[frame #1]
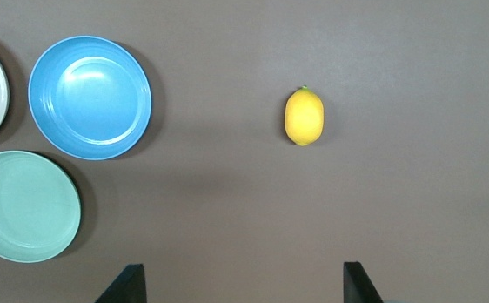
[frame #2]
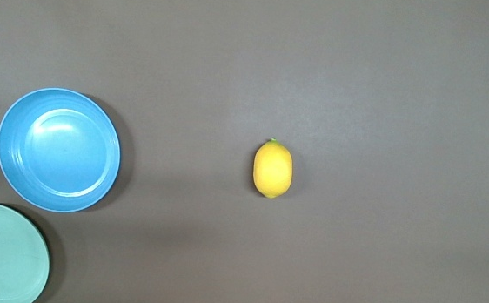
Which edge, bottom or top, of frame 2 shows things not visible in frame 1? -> top
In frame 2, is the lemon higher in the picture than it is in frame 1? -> no
